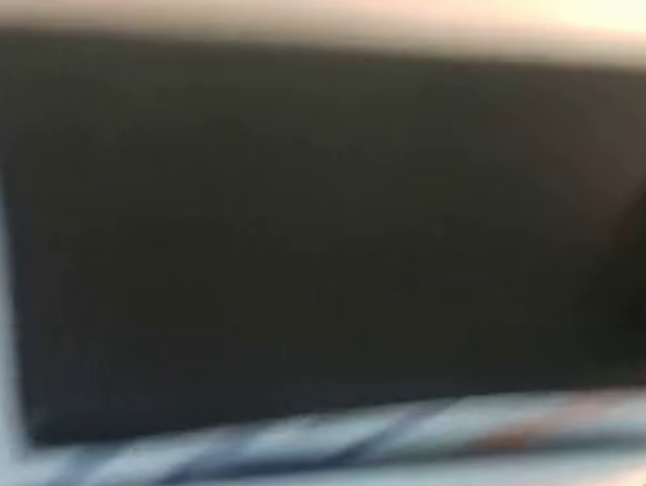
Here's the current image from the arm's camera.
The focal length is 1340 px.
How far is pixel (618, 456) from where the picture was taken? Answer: 11.4 in.
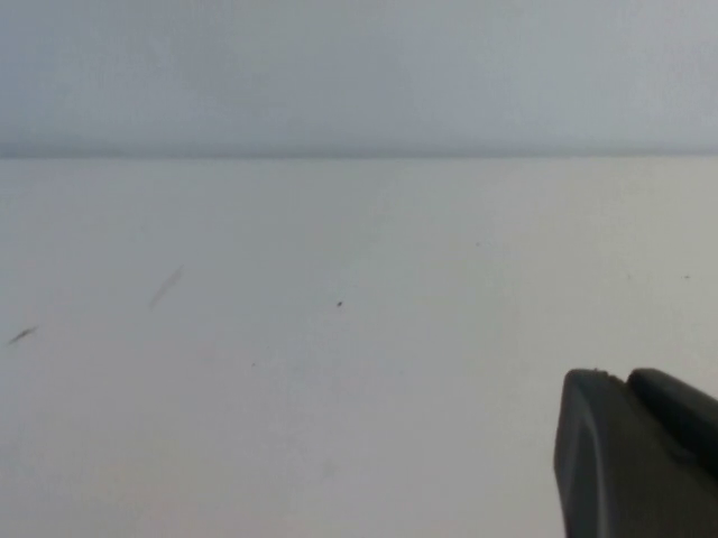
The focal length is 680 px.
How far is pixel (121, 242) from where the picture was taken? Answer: 24.6 in.
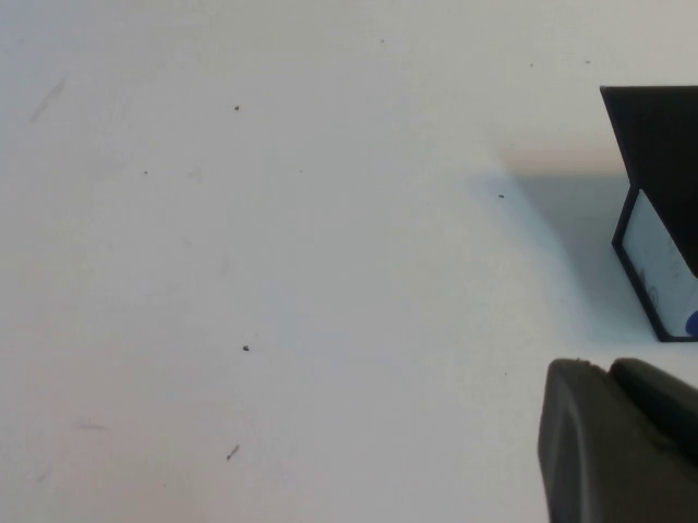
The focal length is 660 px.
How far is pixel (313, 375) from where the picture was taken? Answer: 11.8 in.
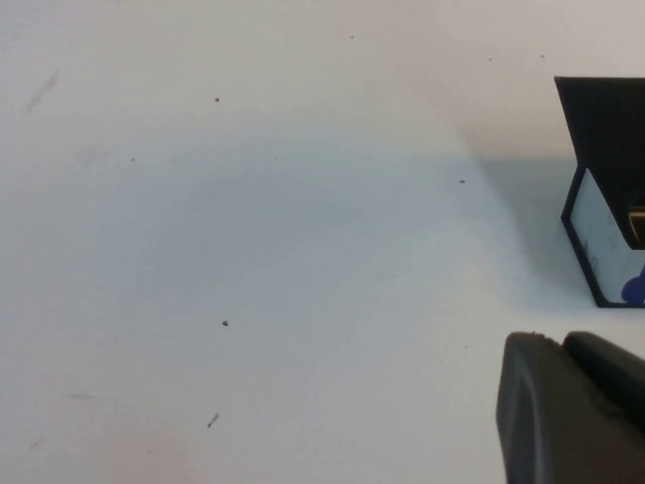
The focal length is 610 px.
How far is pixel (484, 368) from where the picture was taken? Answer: 11.2 in.
